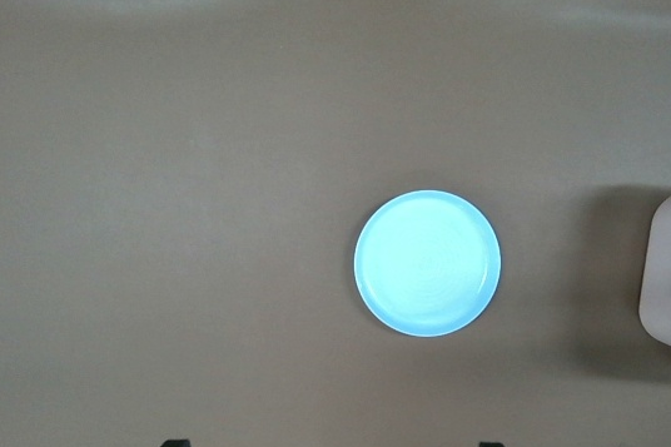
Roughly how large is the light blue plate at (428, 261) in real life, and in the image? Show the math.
Physical size ≈ 18.6 cm
Edge pixels: (427, 190), (427, 336)
Size in the image = 336 - 190 = 146 px
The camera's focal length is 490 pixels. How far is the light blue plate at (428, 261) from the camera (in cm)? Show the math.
Distance = focal length · physical size / size in the image = 490 · 18.6 / 146 = 62.4 cm
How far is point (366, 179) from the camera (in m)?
0.626
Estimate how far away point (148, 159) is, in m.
0.621
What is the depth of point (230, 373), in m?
0.646
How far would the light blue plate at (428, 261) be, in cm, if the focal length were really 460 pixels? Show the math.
Distance = focal length · physical size / size in the image = 460 · 18.6 / 146 = 58.6 cm
